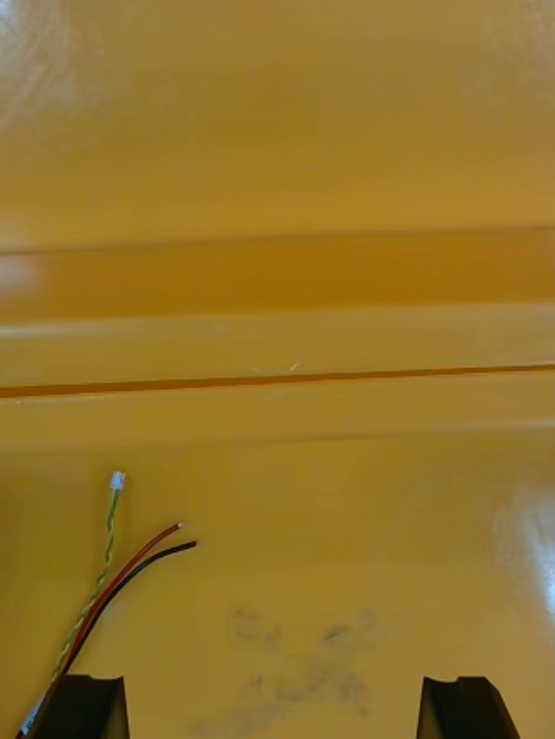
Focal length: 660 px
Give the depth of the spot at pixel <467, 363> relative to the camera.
14.4 centimeters.
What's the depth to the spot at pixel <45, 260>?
19.0 centimeters.
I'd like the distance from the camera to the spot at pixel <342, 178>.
19.1 centimeters.
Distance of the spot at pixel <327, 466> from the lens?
22.5 centimeters.
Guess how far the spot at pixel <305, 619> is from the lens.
24.7 centimeters.
